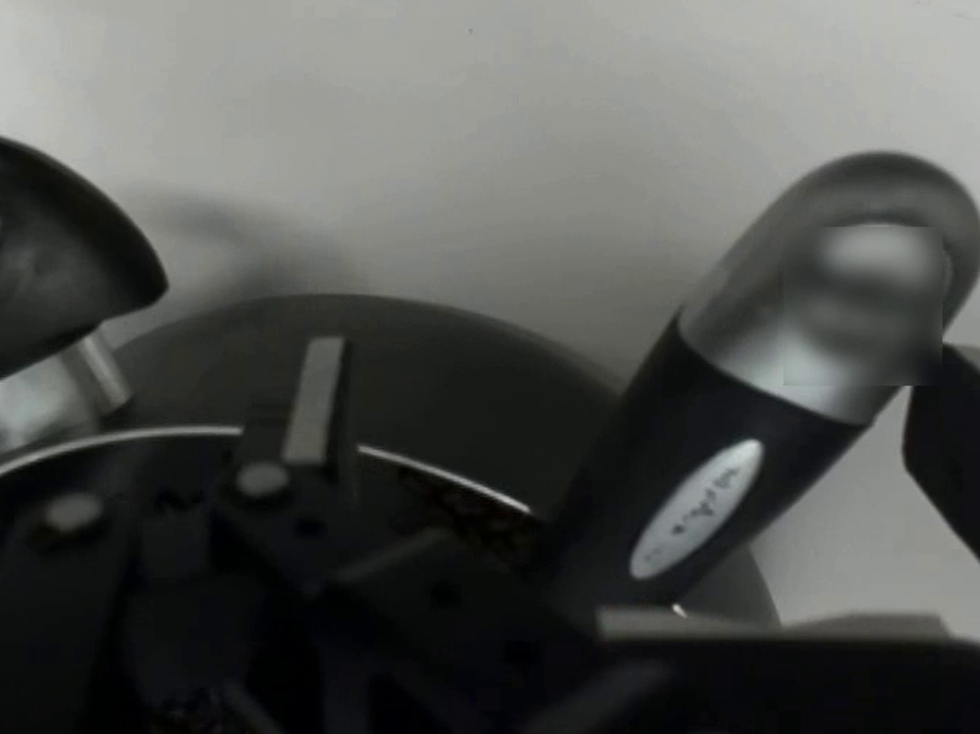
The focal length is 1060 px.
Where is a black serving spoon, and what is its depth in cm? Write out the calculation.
Pixel: (765, 403)
Edge pixels: (680, 308), (827, 469)
Span in the image = √((827 - 680)² + (469 - 308)²) = 218 px
Actual span ≈ 3.1 cm
Distance = focal length · actual span / span in the image = 1060 · 3.1 / 218 = 15.1 cm
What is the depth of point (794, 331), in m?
0.145
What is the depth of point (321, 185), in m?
0.311
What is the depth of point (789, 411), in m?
0.149
